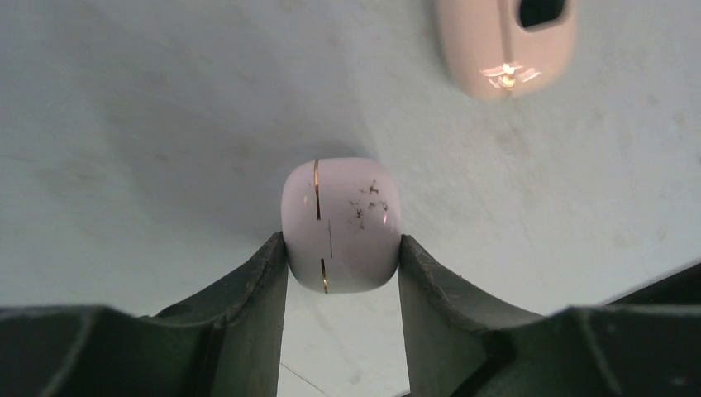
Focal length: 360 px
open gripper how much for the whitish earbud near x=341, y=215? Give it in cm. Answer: 4.4 cm
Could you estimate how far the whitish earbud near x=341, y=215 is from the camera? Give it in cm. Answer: 12.8 cm
